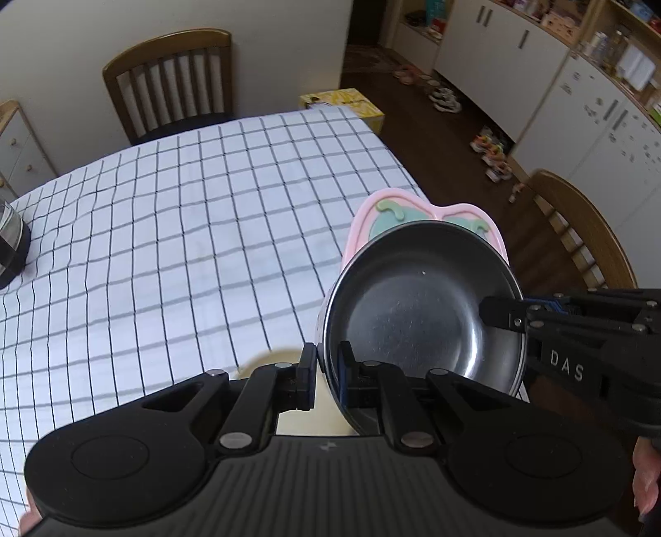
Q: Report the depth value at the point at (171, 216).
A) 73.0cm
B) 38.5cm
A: B) 38.5cm
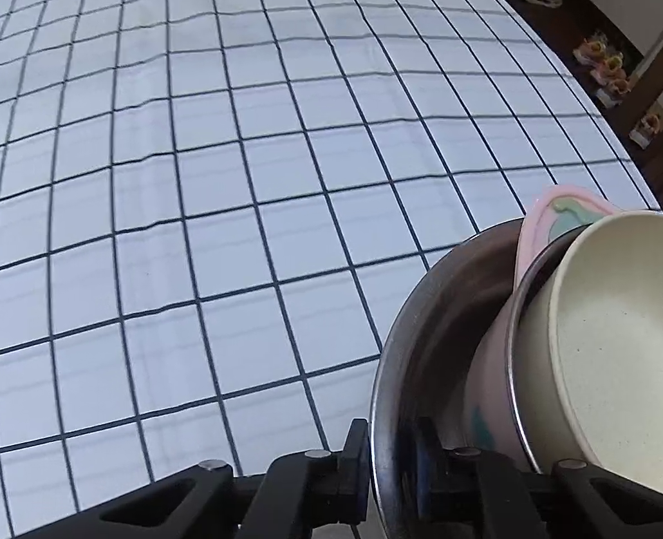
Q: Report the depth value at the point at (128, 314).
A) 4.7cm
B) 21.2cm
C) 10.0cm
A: B) 21.2cm
